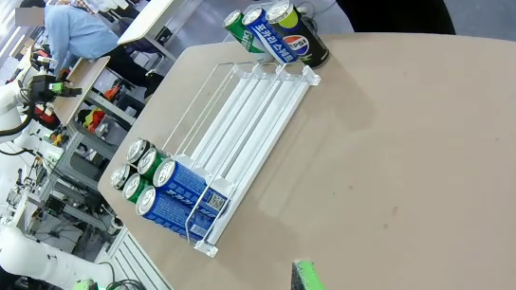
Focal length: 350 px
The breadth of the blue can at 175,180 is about 5.1cm.
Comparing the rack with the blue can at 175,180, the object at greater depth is the rack.
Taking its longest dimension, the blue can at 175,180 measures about 13.1cm.
